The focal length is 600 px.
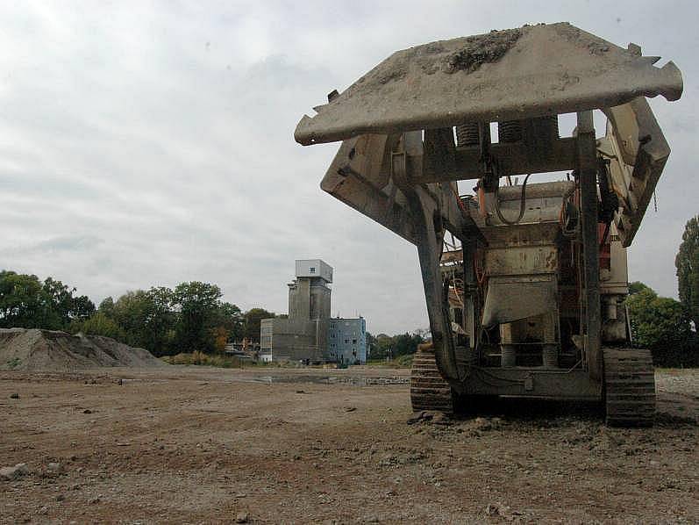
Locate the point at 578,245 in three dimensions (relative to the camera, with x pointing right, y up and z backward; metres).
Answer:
(2.52, 0.19, -6.64)

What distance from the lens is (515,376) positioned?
6.20 meters

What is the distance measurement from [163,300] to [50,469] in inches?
2282

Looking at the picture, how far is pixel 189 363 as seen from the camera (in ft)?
147

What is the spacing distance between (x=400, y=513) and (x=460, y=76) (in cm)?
274

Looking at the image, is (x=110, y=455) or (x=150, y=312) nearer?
(x=110, y=455)

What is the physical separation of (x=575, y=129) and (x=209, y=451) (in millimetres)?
3901

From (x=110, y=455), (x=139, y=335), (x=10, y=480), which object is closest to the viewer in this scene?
(x=10, y=480)

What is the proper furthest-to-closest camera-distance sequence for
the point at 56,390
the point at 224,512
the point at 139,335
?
the point at 139,335 → the point at 56,390 → the point at 224,512

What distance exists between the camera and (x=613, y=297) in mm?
6734

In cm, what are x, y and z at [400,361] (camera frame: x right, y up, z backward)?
(378, -734, -4481)

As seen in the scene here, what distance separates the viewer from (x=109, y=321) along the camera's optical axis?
53.5 meters

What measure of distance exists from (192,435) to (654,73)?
15.2 feet

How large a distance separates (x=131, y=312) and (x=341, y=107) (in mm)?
59437

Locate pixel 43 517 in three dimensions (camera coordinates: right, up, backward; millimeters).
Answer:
(-1463, -1218, -2879)

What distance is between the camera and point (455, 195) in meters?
6.61

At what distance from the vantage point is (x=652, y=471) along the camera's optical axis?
156 inches

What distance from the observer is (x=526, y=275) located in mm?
7035

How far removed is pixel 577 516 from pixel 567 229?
4030 mm

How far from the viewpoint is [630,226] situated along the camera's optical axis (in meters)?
5.75

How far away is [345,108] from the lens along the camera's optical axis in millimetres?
4148

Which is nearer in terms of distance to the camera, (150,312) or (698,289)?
(698,289)

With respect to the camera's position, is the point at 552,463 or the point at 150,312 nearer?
the point at 552,463
